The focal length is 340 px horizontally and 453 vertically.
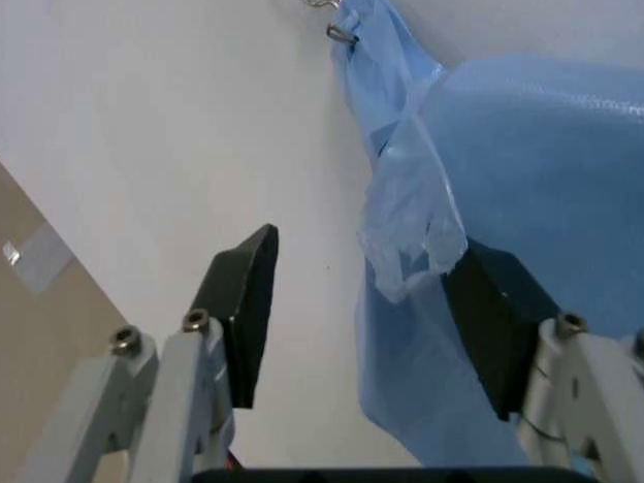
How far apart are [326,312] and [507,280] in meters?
0.204

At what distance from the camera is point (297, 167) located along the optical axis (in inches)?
9.24

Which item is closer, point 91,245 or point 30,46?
point 30,46

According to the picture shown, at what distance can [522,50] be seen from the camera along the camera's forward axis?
0.131 m

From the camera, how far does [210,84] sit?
24.8 centimetres

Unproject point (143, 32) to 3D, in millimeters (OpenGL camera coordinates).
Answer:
(-141, 124, -263)

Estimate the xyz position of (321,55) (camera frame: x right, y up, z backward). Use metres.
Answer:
(0.000, 0.077, -0.185)

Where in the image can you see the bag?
(411, 215)

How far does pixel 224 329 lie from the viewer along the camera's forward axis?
0.300ft

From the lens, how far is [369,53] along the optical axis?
14.4cm

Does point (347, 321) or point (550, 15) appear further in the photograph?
point (347, 321)

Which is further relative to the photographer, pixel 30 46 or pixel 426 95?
pixel 30 46

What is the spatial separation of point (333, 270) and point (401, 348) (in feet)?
0.230

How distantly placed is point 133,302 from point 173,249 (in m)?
0.296

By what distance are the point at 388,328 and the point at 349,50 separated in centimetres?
12.7

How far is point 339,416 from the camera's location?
0.373 meters

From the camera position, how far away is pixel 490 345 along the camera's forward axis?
0.336ft

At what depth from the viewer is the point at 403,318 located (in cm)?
20.4
